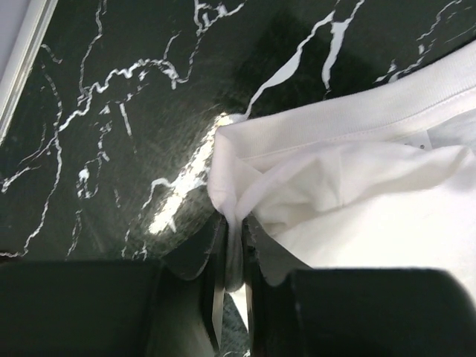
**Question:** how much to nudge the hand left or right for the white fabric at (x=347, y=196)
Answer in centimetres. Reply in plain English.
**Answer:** Should be 5.3 cm right.

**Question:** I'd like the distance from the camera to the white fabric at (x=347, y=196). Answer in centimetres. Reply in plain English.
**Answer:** About 13.7 cm.

